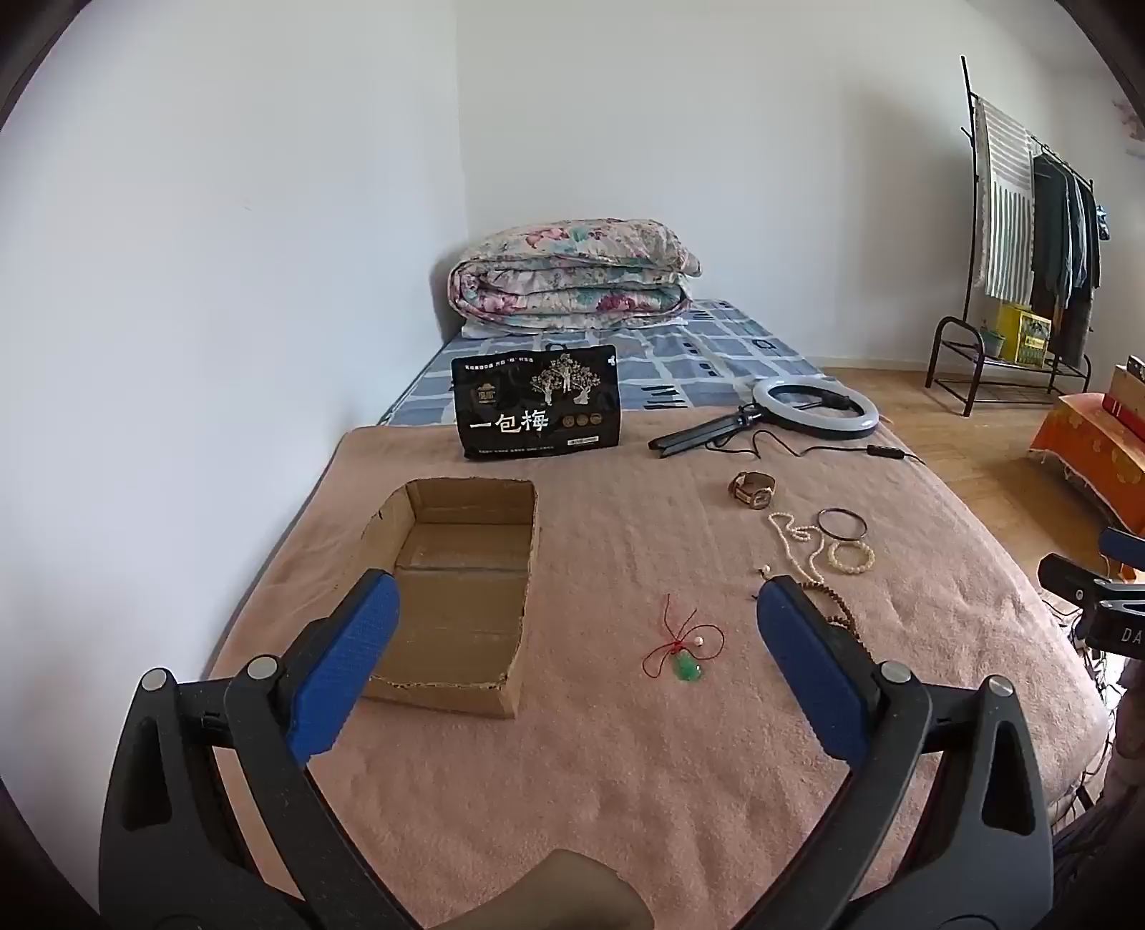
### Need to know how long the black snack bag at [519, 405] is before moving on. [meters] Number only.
0.23

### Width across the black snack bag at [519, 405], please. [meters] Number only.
0.15

